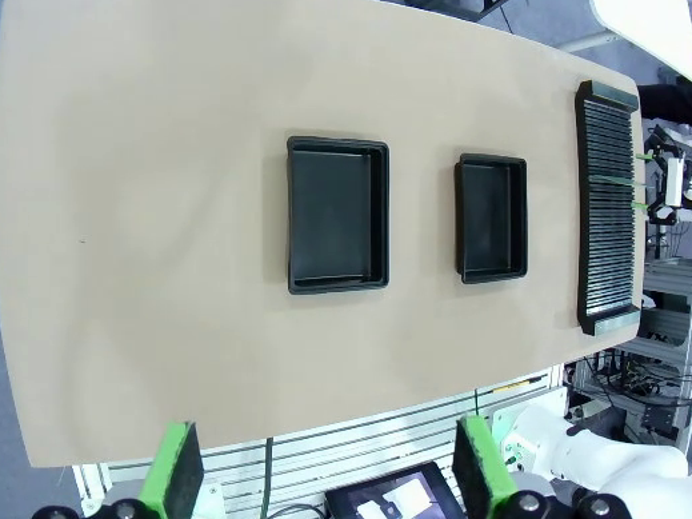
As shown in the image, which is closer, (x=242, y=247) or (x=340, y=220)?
(x=242, y=247)

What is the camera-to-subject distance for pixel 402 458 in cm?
87.9

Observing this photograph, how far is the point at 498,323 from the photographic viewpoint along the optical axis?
766 millimetres

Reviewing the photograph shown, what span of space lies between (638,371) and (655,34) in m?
1.715

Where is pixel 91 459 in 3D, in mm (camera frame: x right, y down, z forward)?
(-317, 248, 504)

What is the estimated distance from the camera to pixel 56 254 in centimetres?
47.3

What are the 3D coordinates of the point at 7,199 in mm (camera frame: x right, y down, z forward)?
(-377, -72, 441)

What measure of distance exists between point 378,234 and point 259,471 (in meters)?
0.451

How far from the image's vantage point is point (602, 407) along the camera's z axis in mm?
2159

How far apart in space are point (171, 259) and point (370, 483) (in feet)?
1.908

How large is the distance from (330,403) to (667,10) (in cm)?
136.8

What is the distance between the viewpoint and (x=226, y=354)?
57.3cm

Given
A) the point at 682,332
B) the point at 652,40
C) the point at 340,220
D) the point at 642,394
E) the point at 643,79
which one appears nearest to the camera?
the point at 340,220

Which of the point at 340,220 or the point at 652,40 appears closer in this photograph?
the point at 340,220

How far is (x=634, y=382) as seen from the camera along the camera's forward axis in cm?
206.7

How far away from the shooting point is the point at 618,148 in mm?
849

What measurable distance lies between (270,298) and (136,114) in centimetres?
27.6

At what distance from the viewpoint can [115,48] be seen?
0.476 metres

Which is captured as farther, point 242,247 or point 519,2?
point 519,2

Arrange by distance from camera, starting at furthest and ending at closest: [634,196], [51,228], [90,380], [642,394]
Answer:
1. [642,394]
2. [634,196]
3. [90,380]
4. [51,228]

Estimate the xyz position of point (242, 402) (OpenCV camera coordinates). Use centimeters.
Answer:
(-13.3, 18.2, 58.6)

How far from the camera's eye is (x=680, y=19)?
106.0 centimetres

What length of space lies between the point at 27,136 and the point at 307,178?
0.345 m
